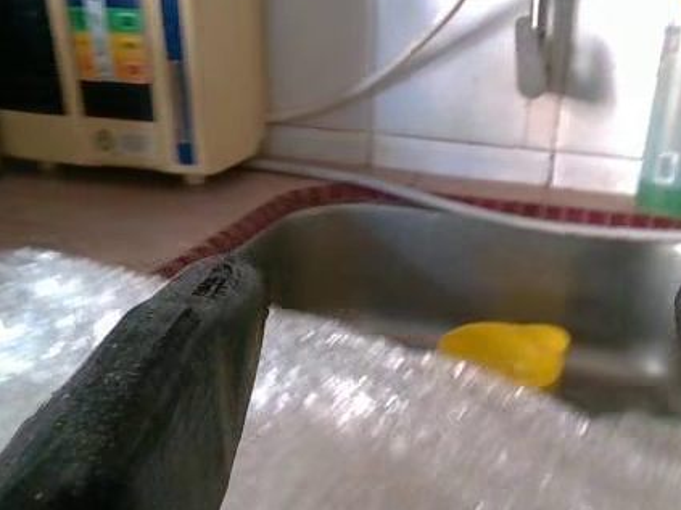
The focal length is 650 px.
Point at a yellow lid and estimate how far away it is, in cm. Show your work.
Pixel: (506, 353)
Opposite edges: (447, 334), (566, 362)
Size in pixels = sqrt((566 - 447)^2 + (362 - 334)^2) = 122 px
Real size: about 10.5 cm
Distance = focal length * real size / size in pixels = 650 * 10.5 / 122 = 55.9 cm
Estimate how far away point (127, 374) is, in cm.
6.6
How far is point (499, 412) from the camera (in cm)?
23.7
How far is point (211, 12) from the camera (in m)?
0.539
